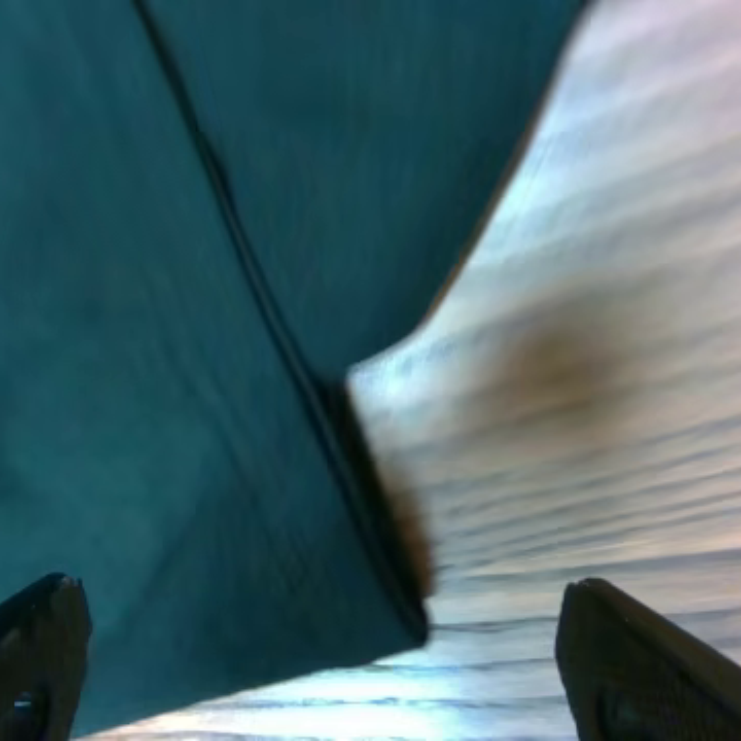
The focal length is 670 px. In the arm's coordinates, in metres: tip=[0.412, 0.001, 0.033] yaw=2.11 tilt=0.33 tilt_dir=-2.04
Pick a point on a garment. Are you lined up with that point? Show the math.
Garment: at (64, 223)
Where the gripper would land: (358, 509)
Gap right in the picture: about -0.062 m
Gap up in the picture: about 0.057 m
Picture right, in the arm's axes = (cos(yaw), sin(yaw)) = (cos(2.11), sin(2.11)) = (-0.513, 0.858)
Picture up, in the arm's axes = (-sin(yaw), cos(yaw)) = (-0.858, -0.513)
Move = gap right * picture right + gap up * picture up = -0.062 * (-0.513, 0.858) + 0.057 * (-0.858, -0.513) = (-0.017, -0.082) m
Target = tip + move = (0.412, 0.001) + (-0.017, -0.082) = (0.395, -0.081) m
Length of the move = sqrt((-0.017)^2 + (-0.082)^2) = 0.084 m
Lined up (within 0.02 m)? 0.084 >= 0.02, so no
